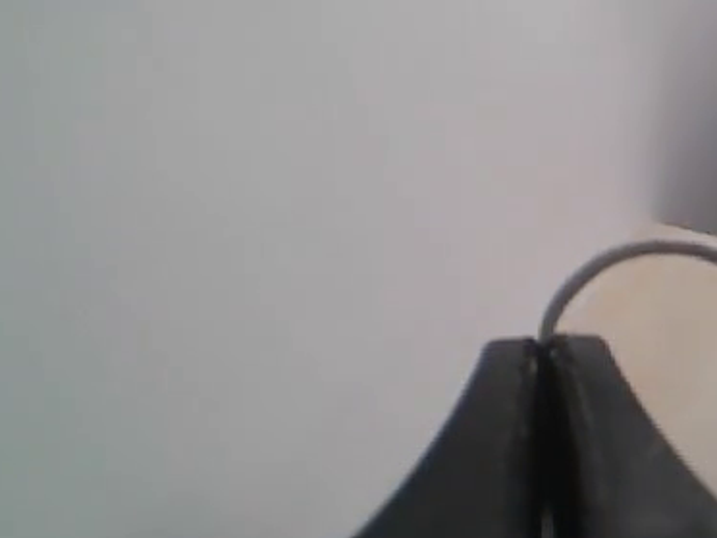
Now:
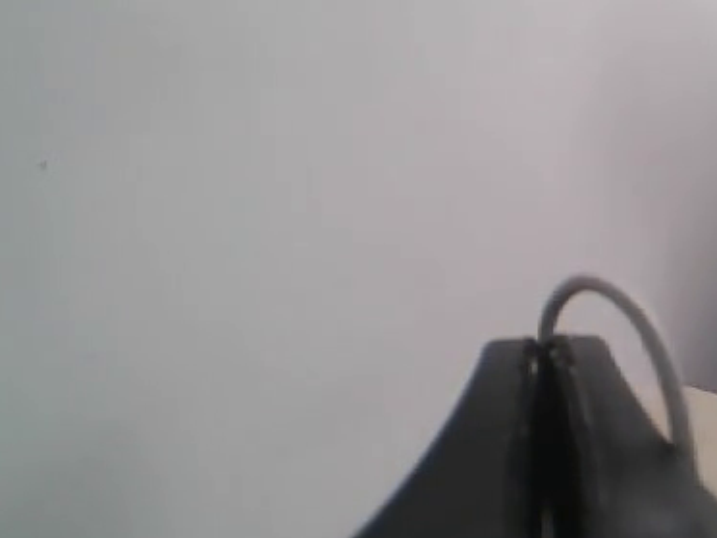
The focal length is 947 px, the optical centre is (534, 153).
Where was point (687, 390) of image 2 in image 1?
[670, 231]
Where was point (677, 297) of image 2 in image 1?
[659, 141]
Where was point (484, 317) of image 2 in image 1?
[463, 165]
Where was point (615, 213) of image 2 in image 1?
[595, 55]
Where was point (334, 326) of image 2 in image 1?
[306, 179]
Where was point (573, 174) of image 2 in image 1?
[549, 15]
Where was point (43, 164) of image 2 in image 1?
out of view
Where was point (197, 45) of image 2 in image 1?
out of view
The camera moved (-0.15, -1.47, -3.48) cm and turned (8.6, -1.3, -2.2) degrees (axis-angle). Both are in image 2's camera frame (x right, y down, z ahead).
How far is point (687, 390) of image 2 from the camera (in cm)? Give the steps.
Same point in image 1: (670, 231)
Lens distortion: small
Corrected for the turn = (670, 231) rotated by (-8.6, 1.3, 2.2) degrees = (690, 383)
Disparity in y = 383 - 390 = -7 px, too small to triangulate
Depth ≈ 112.0 cm
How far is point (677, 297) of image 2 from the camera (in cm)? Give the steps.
Same point in image 1: (659, 141)
Lens distortion: small
Corrected for the turn = (659, 141) rotated by (-8.6, 1.3, 2.2) degrees = (680, 289)
Disparity in y = 289 - 297 = -8 px, too small to triangulate
Depth ≈ 115.3 cm
